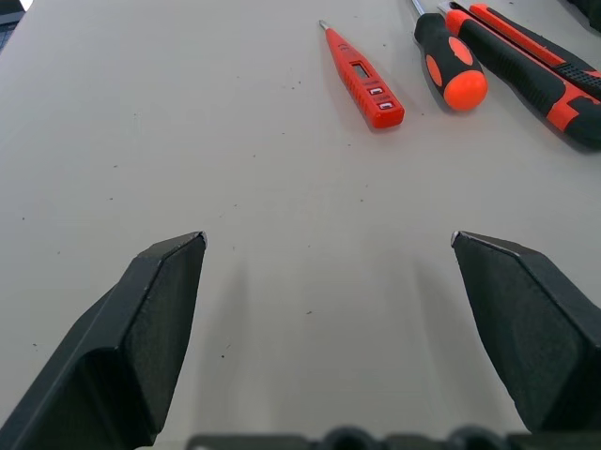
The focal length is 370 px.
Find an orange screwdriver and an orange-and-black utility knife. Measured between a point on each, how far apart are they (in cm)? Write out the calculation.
Orange screwdriver: pixel (374, 97), depth: about 19.4 cm
Orange-and-black utility knife: pixel (554, 80), depth: about 19.0 cm
Difference in the image plane: about 9.3 cm
Depth difference = 19.4 - 19.0 = 0.4 cm
Straight-line distance = sqrt(difference in the image plane^2 + depth difference^2) = sqrt(9.3^2 + 0.4^2) = 9.3 cm
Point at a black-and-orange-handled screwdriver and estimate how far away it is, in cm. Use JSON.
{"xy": [455, 72], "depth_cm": 18.8}
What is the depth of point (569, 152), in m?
0.18
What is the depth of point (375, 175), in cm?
17.7
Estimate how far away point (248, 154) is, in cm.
19.1
